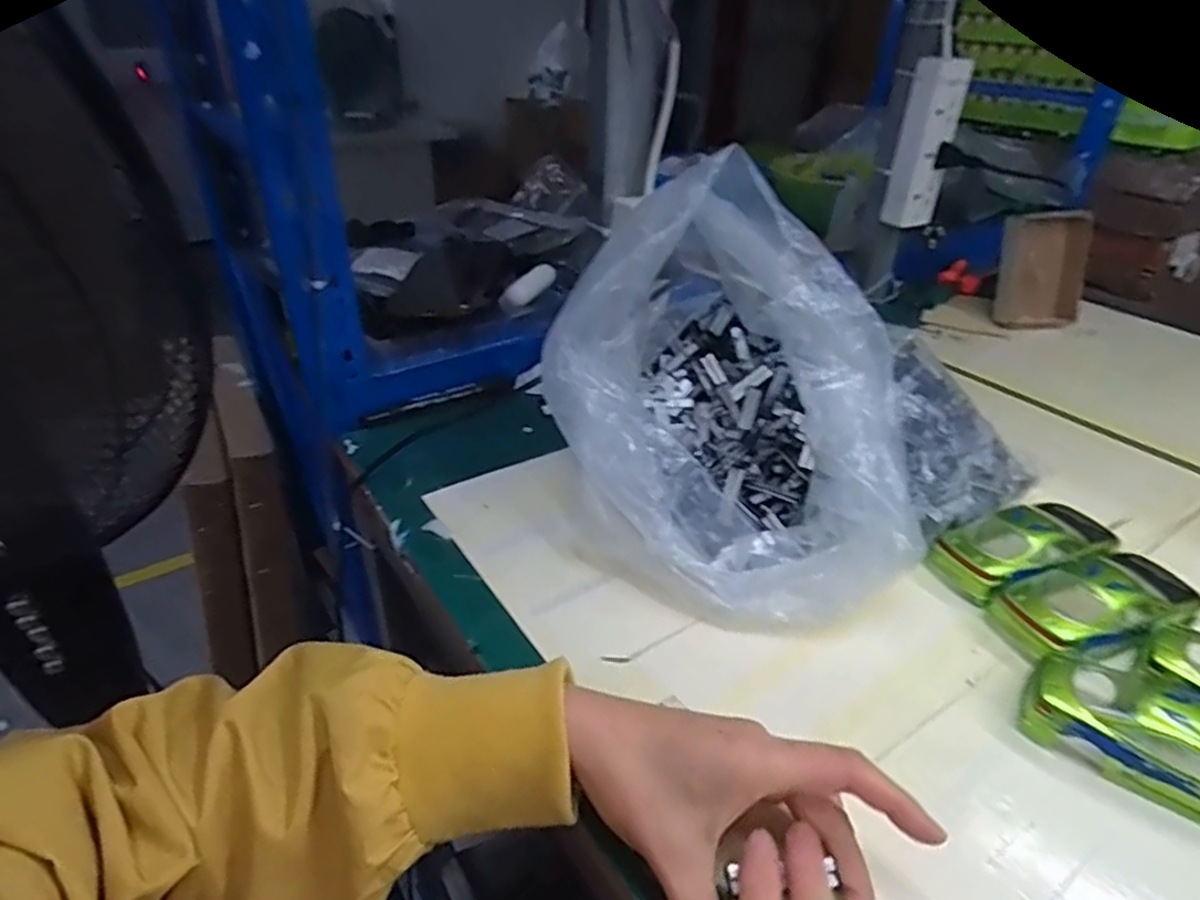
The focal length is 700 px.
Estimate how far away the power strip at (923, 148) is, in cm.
71.8
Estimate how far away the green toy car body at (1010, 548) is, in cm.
45.0
